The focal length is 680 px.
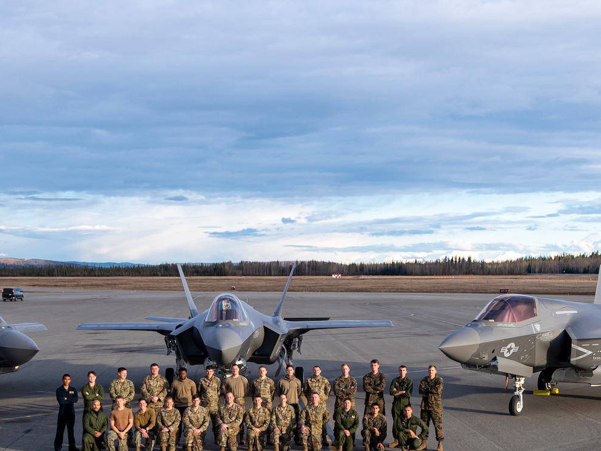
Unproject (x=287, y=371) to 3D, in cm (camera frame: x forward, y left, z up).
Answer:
(1440, 30, -313)

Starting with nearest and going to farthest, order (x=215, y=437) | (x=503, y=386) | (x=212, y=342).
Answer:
1. (x=215, y=437)
2. (x=212, y=342)
3. (x=503, y=386)

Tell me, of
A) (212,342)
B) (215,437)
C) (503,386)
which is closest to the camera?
(215,437)

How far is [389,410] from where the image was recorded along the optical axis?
16137 millimetres

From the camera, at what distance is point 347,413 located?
1223 cm

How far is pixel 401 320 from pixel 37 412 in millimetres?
29216

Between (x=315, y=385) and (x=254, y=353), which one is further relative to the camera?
(x=254, y=353)

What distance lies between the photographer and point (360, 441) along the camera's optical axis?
13.2m

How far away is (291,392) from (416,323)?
2849cm

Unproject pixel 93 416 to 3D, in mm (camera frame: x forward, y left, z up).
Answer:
(11388, 3633, -3353)

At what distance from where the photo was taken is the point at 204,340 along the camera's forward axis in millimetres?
14931

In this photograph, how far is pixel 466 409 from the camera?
1681cm

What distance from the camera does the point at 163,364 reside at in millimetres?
24058

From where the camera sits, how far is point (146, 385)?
12135 mm

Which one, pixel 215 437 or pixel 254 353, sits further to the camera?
pixel 254 353

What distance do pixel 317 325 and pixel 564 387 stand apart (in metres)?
7.42

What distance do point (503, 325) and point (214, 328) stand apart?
6.71 metres

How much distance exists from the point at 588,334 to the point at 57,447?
12334mm

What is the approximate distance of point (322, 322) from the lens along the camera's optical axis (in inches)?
819

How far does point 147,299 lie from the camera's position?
213ft

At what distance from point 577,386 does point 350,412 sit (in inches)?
439

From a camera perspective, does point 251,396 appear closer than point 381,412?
No

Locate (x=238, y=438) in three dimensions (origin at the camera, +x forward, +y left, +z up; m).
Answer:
(12.33, 1.16, -3.97)
